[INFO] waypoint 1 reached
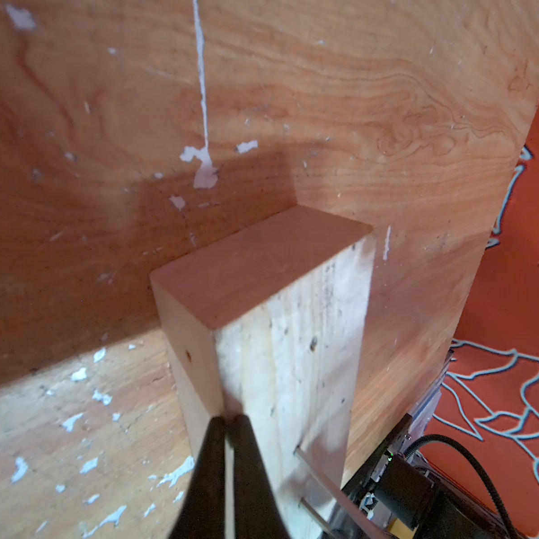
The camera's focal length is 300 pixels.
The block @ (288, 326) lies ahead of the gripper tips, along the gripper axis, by 14 millimetres.
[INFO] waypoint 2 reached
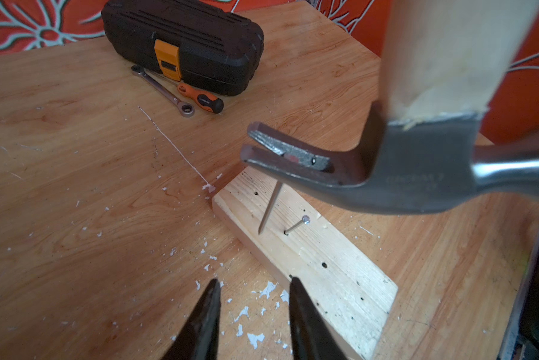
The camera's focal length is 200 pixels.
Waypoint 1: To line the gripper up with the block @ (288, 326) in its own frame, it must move 27 millimetres up.
